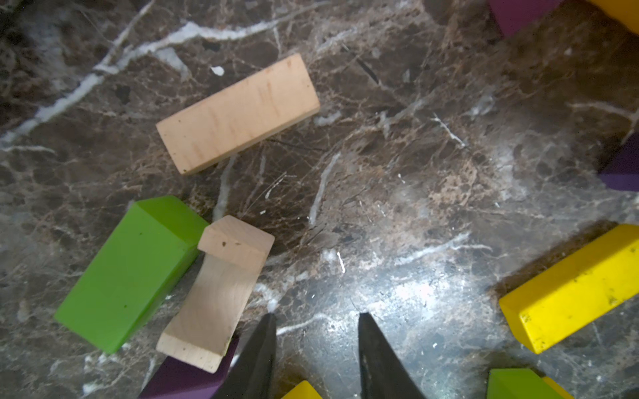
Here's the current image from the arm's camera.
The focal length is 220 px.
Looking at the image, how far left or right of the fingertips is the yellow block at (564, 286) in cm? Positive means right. +14.0
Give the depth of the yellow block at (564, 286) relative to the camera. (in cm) 12.7
